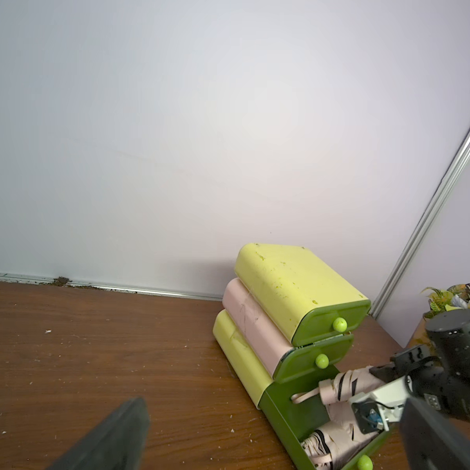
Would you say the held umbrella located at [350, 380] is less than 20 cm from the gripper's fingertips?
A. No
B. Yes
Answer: A
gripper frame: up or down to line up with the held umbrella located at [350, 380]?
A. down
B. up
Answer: A
